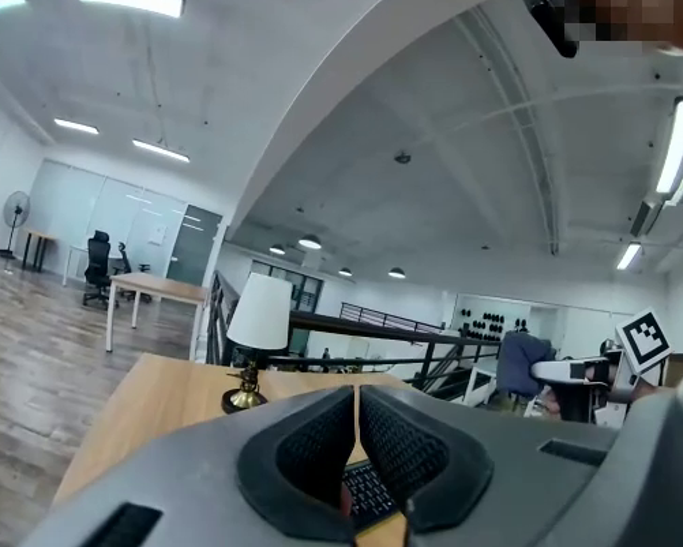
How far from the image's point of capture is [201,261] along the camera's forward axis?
401.3 centimetres

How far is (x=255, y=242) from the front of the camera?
6.166 m

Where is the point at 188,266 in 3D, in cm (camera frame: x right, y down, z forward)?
(-323.8, -17.7, 383.8)

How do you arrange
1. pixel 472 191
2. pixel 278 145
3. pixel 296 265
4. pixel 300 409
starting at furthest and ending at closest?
1. pixel 296 265
2. pixel 472 191
3. pixel 278 145
4. pixel 300 409

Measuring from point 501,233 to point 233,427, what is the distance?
16.958ft

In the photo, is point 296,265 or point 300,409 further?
point 296,265

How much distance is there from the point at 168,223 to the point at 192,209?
59.0cm

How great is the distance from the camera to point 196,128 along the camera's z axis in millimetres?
2847

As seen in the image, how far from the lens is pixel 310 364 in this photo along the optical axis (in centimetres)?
93.9

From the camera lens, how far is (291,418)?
69 mm

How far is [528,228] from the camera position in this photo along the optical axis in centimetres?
322.2

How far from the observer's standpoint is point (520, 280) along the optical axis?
12.891 ft

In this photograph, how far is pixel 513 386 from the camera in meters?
0.191

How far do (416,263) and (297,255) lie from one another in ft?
12.112

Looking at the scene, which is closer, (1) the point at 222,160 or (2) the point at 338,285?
(1) the point at 222,160

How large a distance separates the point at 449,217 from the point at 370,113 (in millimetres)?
2615

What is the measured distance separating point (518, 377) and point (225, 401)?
0.615 m

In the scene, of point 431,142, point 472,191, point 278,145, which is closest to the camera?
point 278,145

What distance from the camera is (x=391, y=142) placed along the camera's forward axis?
2.525m

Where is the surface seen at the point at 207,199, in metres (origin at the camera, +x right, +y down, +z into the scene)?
(-2.939, -1.645, 4.012)

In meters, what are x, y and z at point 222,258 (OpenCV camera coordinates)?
(-3.541, -0.475, 5.714)

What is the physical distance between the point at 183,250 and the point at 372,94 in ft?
14.298
